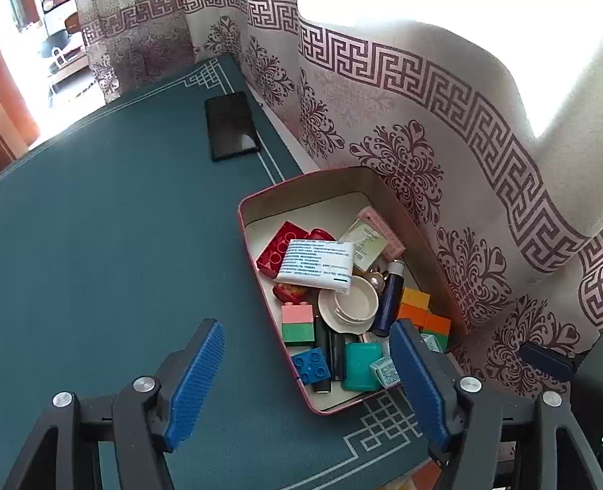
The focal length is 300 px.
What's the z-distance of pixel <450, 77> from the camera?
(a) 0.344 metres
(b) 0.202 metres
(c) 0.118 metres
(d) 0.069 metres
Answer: b
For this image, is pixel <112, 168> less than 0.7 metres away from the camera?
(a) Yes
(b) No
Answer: a
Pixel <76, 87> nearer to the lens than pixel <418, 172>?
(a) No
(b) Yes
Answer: a
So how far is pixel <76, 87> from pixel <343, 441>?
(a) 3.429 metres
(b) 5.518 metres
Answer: a
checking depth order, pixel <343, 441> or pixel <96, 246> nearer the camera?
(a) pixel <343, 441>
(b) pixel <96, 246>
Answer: a
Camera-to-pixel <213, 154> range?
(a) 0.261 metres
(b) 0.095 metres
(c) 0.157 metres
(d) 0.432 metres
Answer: d
